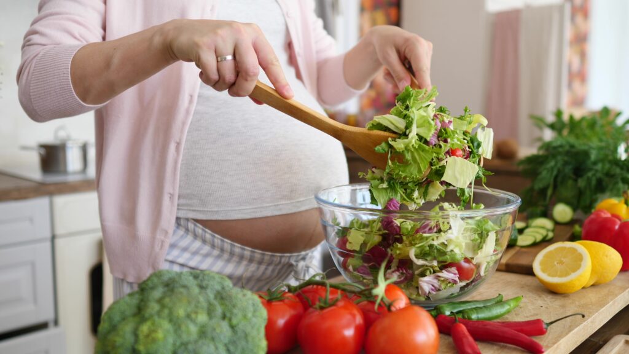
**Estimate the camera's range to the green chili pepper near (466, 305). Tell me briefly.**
It's roughly 94.8cm from the lens.

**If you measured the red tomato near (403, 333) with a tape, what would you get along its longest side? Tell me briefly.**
It's about 7.1cm long.

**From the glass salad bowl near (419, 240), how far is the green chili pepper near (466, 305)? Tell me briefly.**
It comes to 9.3cm.

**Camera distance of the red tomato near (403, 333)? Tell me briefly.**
Somewhere near 79.7cm.

